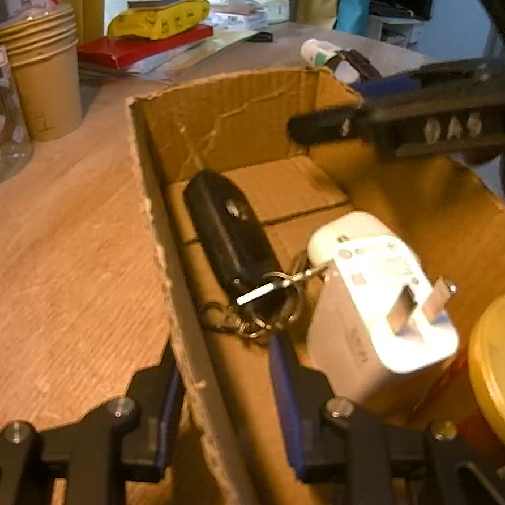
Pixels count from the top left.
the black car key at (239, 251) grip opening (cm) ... 3
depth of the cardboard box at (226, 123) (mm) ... 201
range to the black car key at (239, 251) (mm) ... 139
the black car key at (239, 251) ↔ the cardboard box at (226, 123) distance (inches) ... 4
